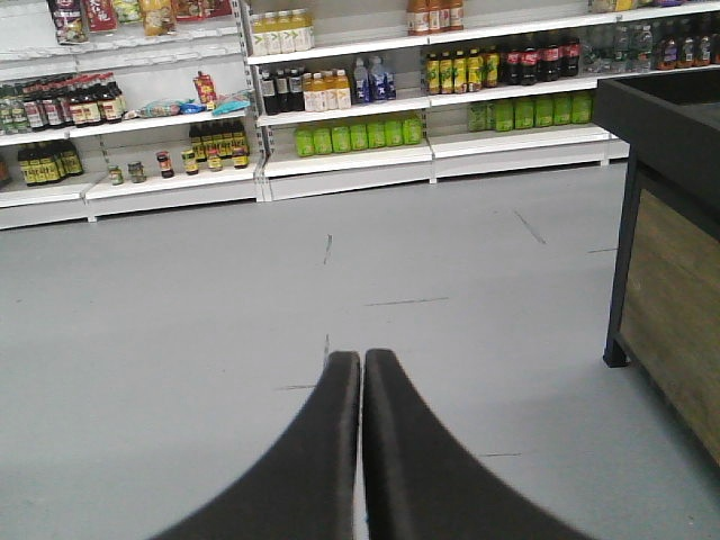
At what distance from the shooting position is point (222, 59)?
310.4cm

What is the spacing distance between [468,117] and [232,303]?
1859mm

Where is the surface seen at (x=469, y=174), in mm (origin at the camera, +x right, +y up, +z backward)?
(609, 420, -3000)

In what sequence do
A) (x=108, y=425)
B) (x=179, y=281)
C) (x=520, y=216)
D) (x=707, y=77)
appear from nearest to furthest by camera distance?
1. (x=707, y=77)
2. (x=108, y=425)
3. (x=179, y=281)
4. (x=520, y=216)

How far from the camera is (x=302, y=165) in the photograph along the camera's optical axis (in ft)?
9.871

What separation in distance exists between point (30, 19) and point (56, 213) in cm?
103.4

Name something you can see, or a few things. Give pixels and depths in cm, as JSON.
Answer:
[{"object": "black-framed stand", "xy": [675, 282], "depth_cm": 114.9}]

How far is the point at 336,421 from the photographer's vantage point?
8.7 centimetres

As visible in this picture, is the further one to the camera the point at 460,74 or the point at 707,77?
the point at 460,74

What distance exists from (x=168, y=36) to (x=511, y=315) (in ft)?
7.718

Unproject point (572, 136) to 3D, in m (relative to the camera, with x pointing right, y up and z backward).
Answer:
(1.125, 0.608, -2.922)

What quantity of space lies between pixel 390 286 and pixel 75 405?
106.9 cm

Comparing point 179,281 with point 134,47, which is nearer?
point 179,281

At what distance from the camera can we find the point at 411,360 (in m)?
1.632

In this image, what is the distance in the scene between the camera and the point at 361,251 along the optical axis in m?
2.334

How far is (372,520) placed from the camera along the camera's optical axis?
3.81 inches

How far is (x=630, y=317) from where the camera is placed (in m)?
1.371

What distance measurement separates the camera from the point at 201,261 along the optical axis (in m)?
2.415
